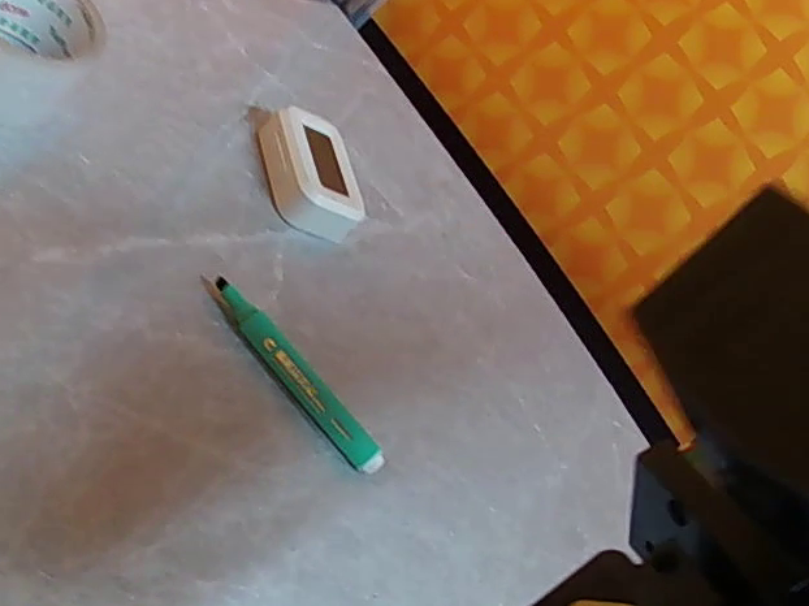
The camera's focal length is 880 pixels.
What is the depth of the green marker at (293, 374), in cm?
43.6
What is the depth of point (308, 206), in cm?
51.1
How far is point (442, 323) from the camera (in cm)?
58.0
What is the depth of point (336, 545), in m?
0.399
